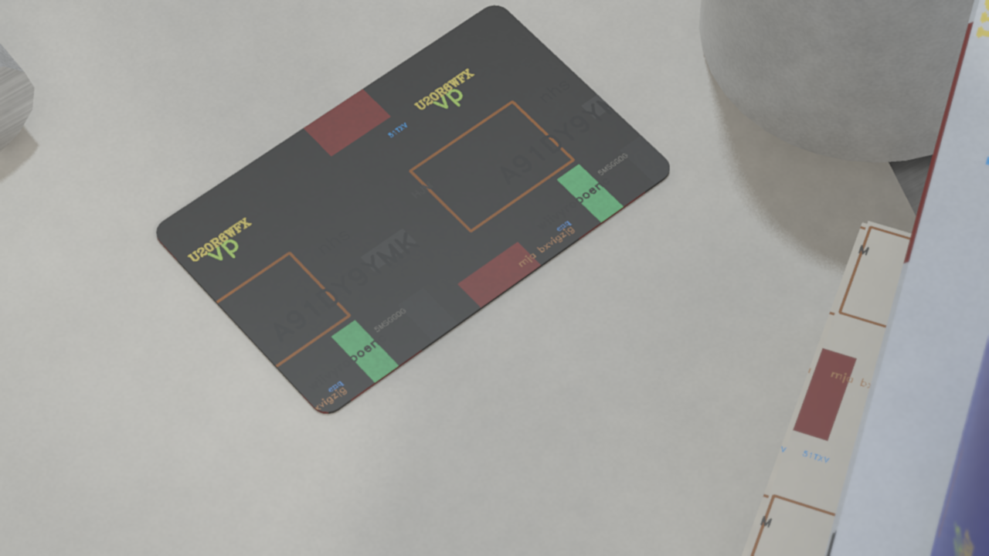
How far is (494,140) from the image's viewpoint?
549 mm

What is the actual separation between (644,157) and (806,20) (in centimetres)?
4.7

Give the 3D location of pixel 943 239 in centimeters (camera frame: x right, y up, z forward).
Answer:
(6.7, 0.6, 42.6)

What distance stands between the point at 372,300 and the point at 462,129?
0.140 feet

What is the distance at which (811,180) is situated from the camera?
0.54m

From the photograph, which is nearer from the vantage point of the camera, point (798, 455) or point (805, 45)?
point (798, 455)

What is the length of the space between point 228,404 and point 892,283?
123 millimetres

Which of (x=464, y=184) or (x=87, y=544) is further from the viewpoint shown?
(x=464, y=184)

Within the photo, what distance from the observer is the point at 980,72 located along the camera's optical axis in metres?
0.44

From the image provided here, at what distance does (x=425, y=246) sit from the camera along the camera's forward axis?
0.54 meters

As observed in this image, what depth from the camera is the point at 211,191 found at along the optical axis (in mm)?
543

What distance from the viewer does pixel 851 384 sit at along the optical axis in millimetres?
483

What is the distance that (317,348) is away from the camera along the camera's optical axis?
1.718 feet

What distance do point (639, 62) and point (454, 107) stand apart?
38 millimetres

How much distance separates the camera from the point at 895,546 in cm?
39.8

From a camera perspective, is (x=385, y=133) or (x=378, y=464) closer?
(x=378, y=464)

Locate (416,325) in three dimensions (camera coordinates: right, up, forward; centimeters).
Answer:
(-1.4, -0.9, 52.6)
